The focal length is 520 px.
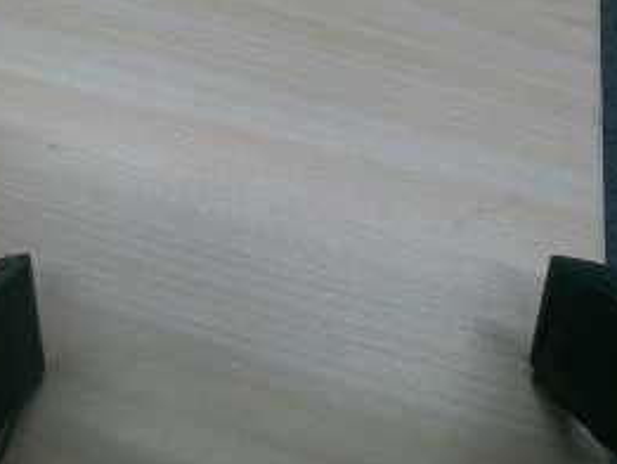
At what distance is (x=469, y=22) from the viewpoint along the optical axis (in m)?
0.150

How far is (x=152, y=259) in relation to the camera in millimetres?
107

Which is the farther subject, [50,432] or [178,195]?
[178,195]

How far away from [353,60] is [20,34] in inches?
3.59

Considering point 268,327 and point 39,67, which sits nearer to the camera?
point 268,327

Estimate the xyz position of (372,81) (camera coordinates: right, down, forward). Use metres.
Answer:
(0.016, -0.039, 0.136)

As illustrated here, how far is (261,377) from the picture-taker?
9.9 centimetres

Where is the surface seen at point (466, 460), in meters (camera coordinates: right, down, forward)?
(0.028, 0.042, 0.097)

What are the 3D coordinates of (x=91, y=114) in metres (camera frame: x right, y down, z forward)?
(-0.054, -0.029, 0.122)

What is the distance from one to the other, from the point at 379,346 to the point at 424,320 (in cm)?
1.1

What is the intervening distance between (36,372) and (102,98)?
2.79 inches

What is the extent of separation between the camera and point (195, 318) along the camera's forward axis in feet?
0.336

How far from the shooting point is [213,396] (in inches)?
3.78

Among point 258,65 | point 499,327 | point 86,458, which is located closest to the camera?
point 86,458

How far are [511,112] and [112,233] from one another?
0.102 meters

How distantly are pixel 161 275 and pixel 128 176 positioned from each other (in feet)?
0.087

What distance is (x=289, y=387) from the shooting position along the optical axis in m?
0.099

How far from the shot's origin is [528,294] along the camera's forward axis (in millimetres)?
114

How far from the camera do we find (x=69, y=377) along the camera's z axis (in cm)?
9.4

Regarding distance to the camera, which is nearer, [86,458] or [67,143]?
[86,458]

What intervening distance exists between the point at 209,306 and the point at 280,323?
0.015m

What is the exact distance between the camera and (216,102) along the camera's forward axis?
128 mm

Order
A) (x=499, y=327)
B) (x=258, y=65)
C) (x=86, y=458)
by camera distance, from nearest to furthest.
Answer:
(x=86, y=458) < (x=499, y=327) < (x=258, y=65)
